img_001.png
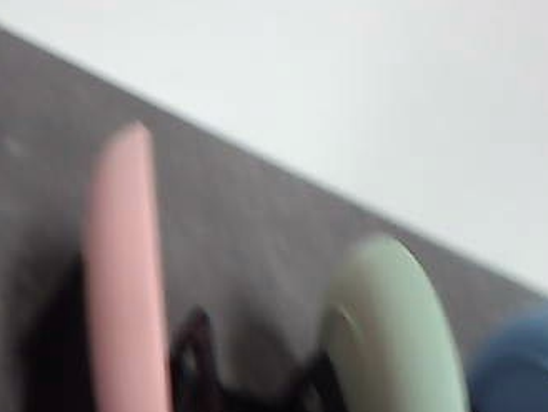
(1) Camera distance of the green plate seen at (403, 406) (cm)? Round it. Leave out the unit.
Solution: 35
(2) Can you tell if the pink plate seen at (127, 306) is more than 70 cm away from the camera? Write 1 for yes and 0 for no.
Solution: 0
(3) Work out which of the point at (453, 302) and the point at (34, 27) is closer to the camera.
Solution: point at (34, 27)
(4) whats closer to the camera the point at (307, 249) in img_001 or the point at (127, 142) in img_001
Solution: point at (127, 142) in img_001
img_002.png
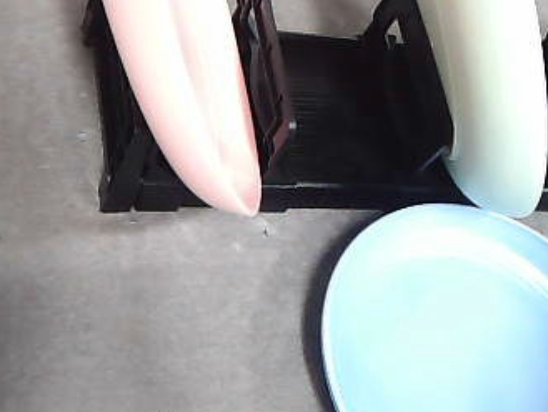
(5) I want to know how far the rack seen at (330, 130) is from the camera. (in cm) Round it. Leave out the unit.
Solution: 47
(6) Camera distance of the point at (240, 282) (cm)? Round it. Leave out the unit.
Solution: 41
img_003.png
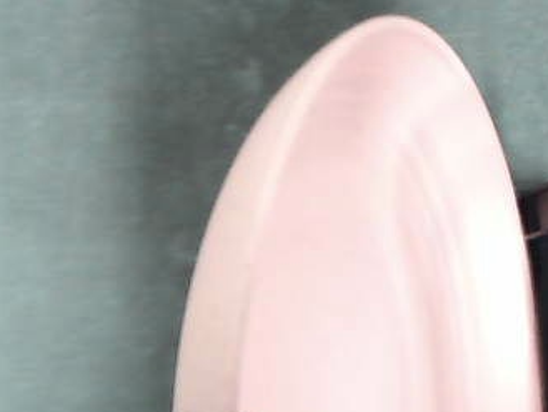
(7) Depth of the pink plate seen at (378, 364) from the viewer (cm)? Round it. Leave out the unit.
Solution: 20
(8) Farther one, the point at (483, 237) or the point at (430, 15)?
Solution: point at (430, 15)
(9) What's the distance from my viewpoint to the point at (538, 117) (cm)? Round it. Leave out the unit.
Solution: 32
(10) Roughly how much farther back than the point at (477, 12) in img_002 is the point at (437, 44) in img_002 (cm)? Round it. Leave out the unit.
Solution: 8
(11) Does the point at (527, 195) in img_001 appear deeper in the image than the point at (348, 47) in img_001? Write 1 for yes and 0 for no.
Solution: 1
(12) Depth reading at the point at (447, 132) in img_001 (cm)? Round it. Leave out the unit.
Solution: 88
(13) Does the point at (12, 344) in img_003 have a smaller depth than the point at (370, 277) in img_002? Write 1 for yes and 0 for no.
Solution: 1
